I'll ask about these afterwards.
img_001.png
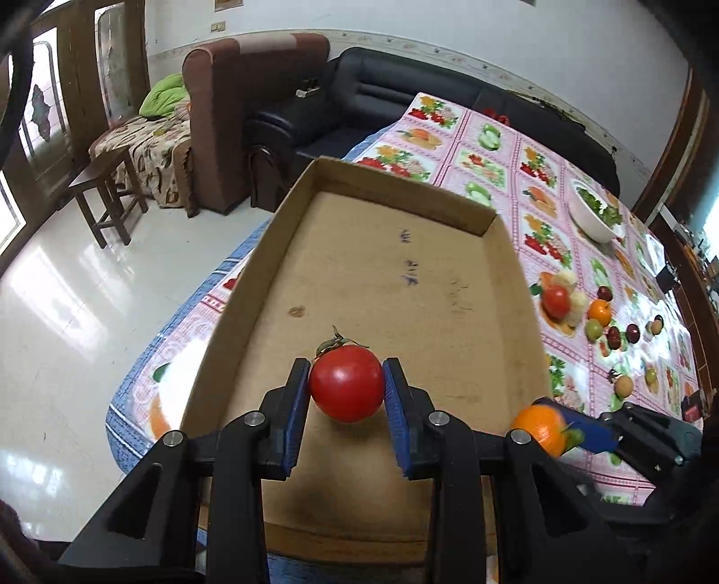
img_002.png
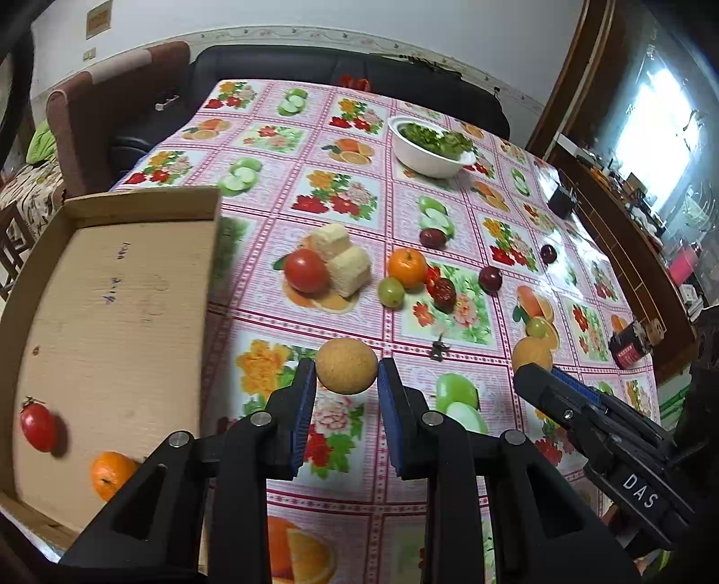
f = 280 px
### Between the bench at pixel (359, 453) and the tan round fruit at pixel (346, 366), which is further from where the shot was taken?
the bench

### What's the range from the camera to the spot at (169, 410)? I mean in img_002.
5.5 inches

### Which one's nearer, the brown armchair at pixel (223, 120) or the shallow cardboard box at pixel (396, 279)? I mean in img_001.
the shallow cardboard box

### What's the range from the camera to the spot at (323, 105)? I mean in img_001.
48.1 inches

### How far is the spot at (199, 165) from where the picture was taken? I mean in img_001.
44.8 inches

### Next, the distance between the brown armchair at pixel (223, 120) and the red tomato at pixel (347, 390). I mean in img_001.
51.4 inches

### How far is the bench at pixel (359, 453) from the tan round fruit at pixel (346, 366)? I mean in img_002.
3.3 inches

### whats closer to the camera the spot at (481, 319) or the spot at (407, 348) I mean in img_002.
the spot at (407, 348)

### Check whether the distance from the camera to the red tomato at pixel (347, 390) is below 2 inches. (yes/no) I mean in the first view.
no

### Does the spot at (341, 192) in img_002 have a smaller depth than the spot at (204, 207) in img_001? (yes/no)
yes

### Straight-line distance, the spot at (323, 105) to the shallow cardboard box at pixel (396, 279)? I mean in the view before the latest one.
55.9 inches

